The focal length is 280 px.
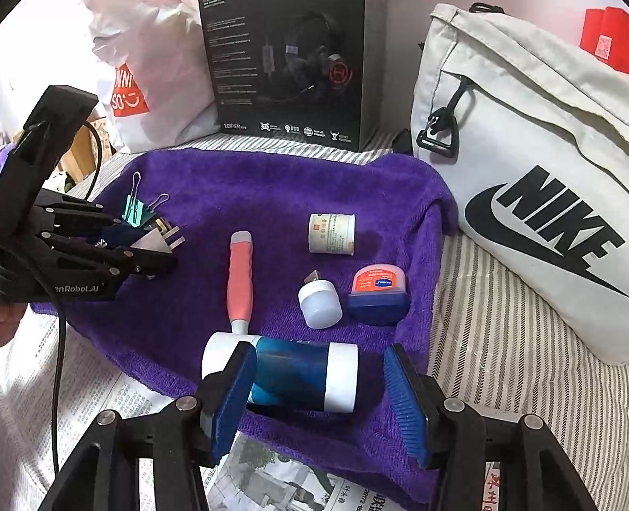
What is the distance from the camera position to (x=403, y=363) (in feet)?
0.32

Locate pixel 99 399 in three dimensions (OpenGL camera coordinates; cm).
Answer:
(-15.5, -9.8, -14.1)

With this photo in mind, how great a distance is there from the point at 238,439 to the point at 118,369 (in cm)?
10.5

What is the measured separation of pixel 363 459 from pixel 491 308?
14.8 centimetres

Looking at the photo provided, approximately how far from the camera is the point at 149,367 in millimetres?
123

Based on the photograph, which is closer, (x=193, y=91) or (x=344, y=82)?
(x=344, y=82)

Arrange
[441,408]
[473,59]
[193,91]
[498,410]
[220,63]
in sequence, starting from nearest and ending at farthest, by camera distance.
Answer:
1. [441,408]
2. [498,410]
3. [473,59]
4. [220,63]
5. [193,91]

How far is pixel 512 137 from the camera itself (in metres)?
0.15

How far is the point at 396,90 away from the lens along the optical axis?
1.068ft

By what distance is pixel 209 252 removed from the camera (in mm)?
219

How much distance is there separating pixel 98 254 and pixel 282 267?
0.427 feet

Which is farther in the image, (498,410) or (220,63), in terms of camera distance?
(220,63)

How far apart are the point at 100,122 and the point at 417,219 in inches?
34.78

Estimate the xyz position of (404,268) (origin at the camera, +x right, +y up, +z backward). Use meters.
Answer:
(0.063, -0.009, -0.194)

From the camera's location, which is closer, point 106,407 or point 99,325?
point 106,407

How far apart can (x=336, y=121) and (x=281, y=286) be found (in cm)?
21.7

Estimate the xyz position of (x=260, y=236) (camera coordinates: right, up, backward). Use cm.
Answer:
(-4.4, 1.6, -22.8)

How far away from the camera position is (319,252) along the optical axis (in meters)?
0.20

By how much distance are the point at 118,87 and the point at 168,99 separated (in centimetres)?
8.3

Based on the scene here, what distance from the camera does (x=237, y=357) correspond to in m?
0.10

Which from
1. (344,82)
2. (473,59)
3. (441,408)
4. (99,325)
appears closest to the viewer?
(441,408)

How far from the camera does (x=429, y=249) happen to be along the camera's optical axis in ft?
0.57

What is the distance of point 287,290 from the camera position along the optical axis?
0.629 feet
